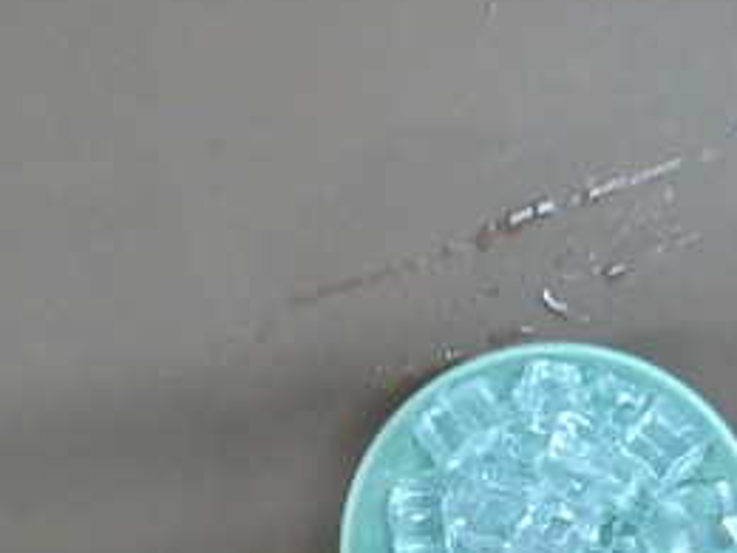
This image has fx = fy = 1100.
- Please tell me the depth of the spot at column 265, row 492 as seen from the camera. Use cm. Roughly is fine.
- 40 centimeters
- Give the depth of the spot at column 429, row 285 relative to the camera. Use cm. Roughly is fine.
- 39 centimeters
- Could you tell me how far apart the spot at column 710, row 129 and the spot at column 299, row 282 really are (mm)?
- 153 millimeters
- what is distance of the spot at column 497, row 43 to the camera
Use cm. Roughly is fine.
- 38 centimeters
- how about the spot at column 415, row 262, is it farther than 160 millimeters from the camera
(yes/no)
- yes
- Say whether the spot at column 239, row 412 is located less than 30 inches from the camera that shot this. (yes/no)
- yes
